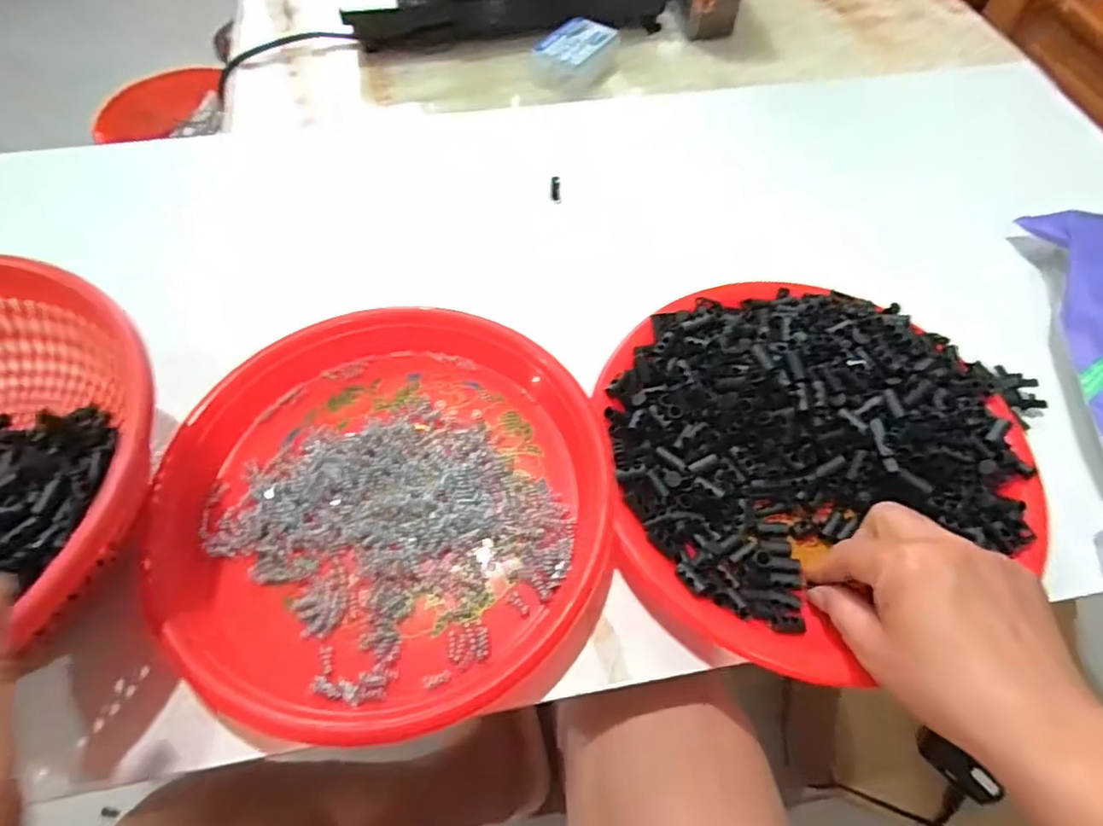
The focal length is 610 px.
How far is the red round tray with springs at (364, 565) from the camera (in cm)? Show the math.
Opposite edges: (143, 535), (614, 535)
Physical span ≈ 27.9 cm
Apparent span = 614 − 143 = 471 px
Distance = focal length × physical span / apparent span = 610 × 27.9 / 471 = 36.1 cm
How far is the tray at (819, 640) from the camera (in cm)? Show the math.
Opposite edges: (613, 513), (1050, 513)
Physical span ≈ 25.8 cm
Apparent span = 1050 − 613 = 437 px
Distance = focal length × physical span / apparent span = 610 × 25.8 / 437 = 36.0 cm
